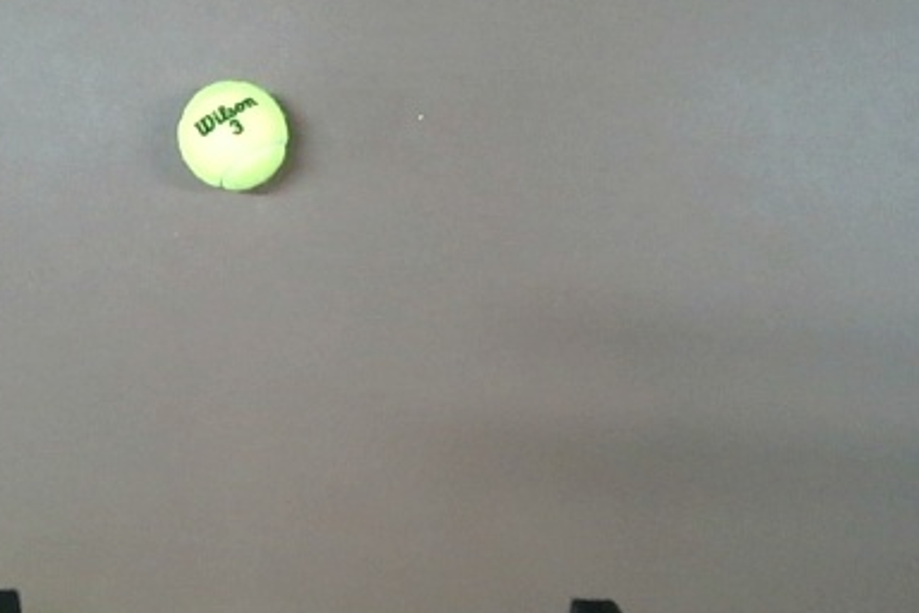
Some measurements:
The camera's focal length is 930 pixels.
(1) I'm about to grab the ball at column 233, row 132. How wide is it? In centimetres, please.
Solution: Close to 6.7 cm.
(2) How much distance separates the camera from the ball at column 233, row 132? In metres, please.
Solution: That's 0.561 m.
